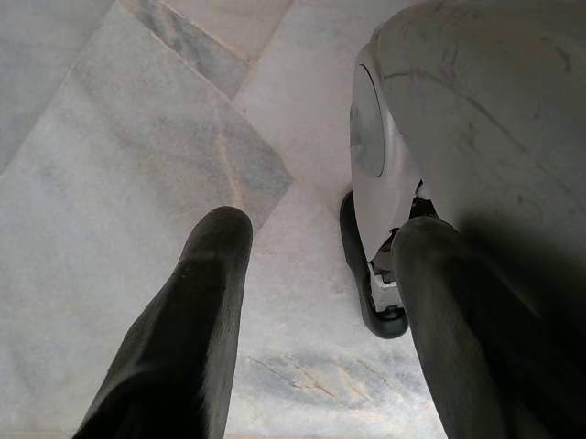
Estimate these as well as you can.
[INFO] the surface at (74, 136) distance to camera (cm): 52.7
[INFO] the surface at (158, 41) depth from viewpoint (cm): 51.3
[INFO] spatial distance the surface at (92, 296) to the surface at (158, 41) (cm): 37.5
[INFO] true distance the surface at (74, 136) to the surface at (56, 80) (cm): 8.1
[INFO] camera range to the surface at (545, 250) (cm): 6.9
